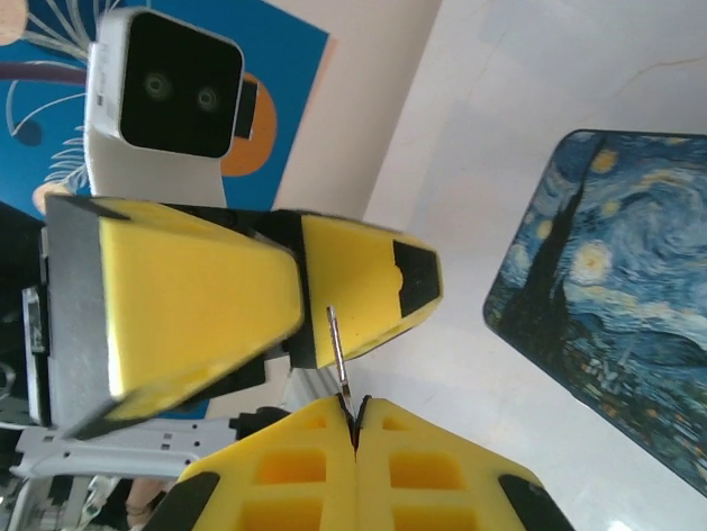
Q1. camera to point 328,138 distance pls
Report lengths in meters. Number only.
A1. 0.729

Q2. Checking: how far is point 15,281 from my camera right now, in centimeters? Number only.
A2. 17.3

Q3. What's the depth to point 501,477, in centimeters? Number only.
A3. 6.3

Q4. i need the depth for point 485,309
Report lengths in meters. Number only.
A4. 0.283

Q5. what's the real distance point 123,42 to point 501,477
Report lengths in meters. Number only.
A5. 0.152

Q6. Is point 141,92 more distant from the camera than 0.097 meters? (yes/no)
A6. Yes

